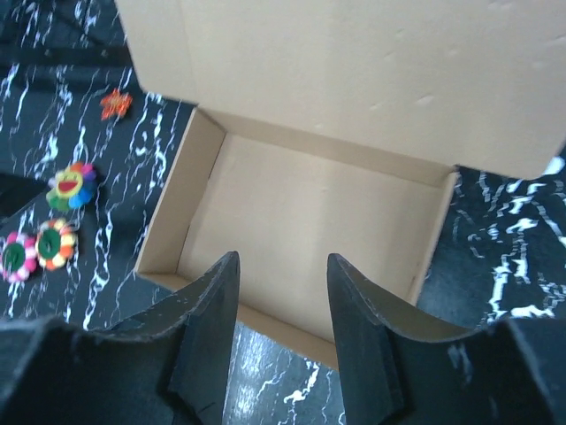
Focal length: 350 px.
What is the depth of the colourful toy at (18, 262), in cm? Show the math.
Actual span ≈ 6.7 cm
Opposite edges: (18, 233), (18, 282)
Apparent span = 282 - 233 = 49 px
Distance = focal length * actual span / apparent span = 350 * 6.7 / 49 = 47.9 cm
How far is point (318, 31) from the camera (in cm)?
25.6
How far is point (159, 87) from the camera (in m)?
0.345
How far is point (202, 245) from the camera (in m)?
0.400
